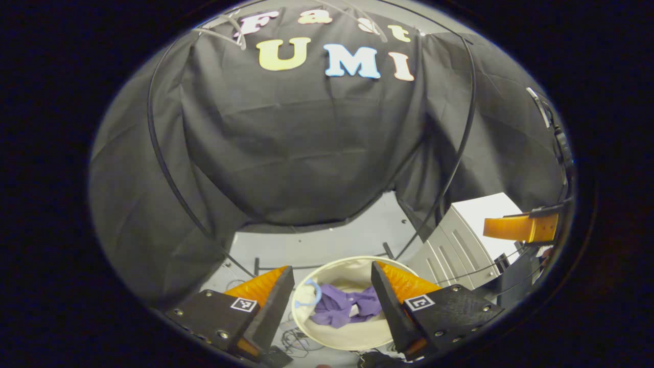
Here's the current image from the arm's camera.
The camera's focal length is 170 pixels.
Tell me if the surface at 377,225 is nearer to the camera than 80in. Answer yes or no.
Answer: yes
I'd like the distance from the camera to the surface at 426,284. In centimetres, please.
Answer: 7.9cm
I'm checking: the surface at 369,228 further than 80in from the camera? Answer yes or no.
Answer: no
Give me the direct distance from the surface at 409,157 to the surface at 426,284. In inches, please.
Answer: 47.7in
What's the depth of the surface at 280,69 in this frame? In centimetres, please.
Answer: 63.2cm
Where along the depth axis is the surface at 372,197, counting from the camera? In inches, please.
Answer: 47.4in
